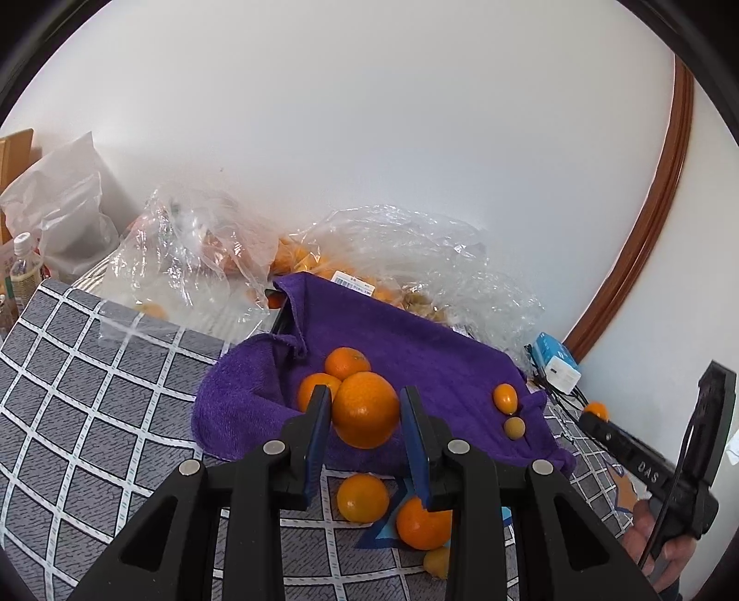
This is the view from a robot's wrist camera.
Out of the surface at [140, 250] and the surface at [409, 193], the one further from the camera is the surface at [409, 193].
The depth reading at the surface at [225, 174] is 14.0 inches.
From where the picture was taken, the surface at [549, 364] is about 19.0 inches away.
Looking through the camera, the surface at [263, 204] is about 15.4 inches away.
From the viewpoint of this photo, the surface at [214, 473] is 2.6 inches away.
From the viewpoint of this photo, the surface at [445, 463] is 2.9 inches away.
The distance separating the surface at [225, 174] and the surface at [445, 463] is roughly 17.9 inches.
